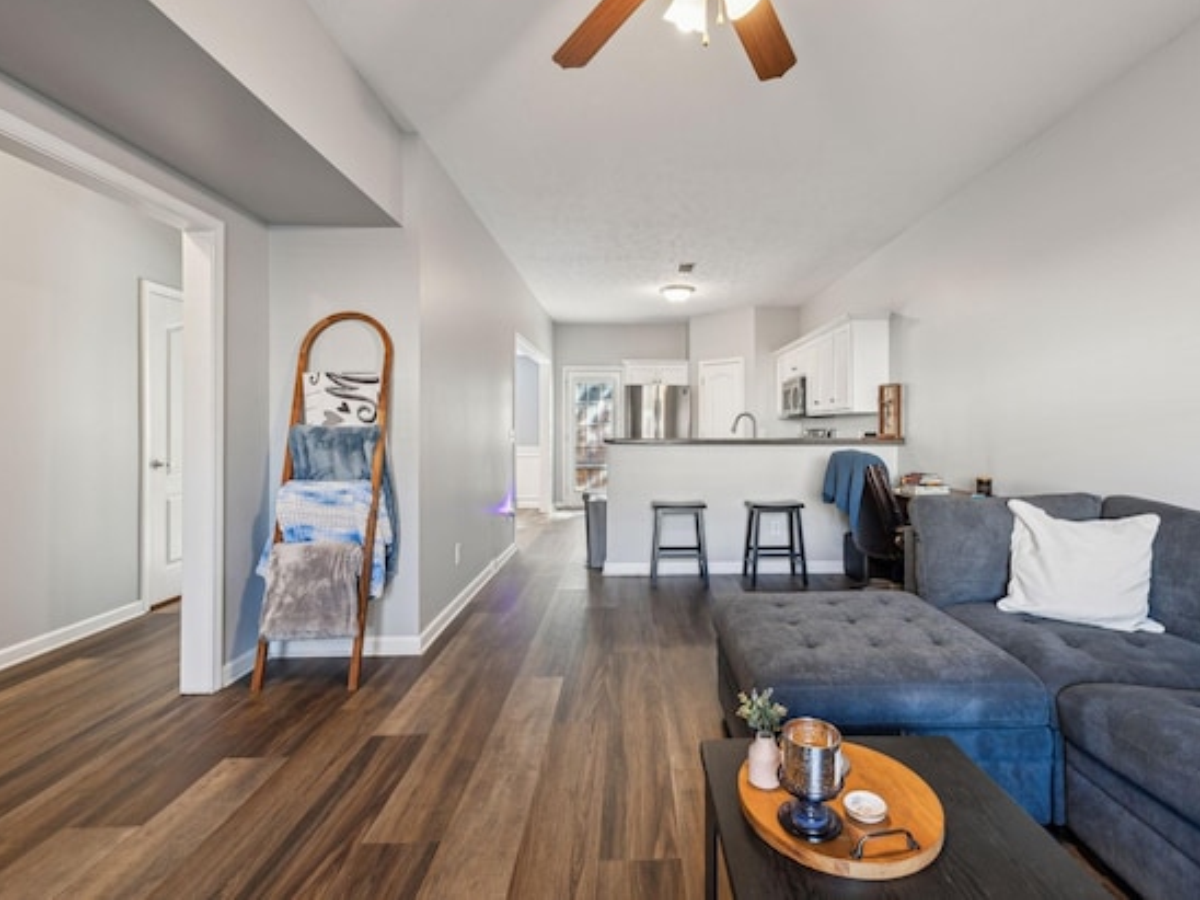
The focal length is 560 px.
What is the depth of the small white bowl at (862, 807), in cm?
104.5
